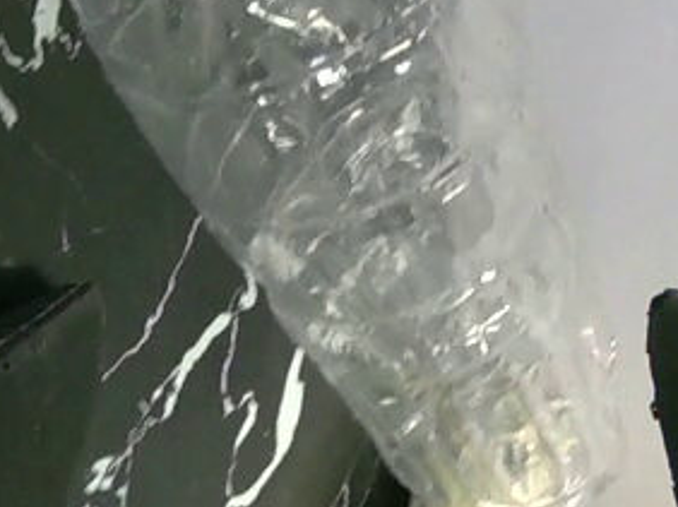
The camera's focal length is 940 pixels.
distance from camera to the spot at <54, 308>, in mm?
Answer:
Somewhere near 134 millimetres.
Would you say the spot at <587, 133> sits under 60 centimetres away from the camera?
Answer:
Yes.
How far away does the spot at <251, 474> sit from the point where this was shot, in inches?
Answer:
Close to 8.8 inches.
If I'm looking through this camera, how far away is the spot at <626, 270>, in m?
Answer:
Maybe 0.297 metres.
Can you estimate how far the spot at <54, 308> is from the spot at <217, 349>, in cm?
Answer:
Roughly 6.7 centimetres.
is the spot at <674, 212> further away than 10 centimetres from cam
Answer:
Yes.
